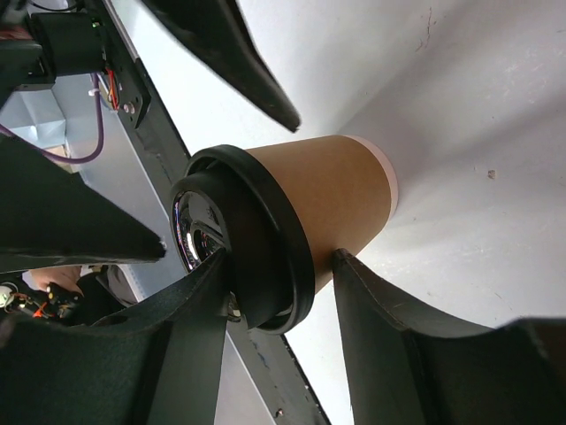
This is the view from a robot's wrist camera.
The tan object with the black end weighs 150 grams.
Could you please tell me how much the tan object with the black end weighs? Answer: 150 grams
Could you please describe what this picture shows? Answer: Black gripper fingers are around a tan paper cup with a black lid, which is tipped on its side over a white surface.
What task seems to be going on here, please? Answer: The gripper seems to be grasping or handling a lidded paper cup.
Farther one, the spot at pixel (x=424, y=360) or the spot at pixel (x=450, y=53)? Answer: The spot at pixel (x=450, y=53).
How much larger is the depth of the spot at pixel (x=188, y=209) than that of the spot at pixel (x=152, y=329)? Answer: About 0.090 metres.
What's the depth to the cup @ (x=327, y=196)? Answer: About 0.148 metres.
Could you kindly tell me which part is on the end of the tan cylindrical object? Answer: A black lid
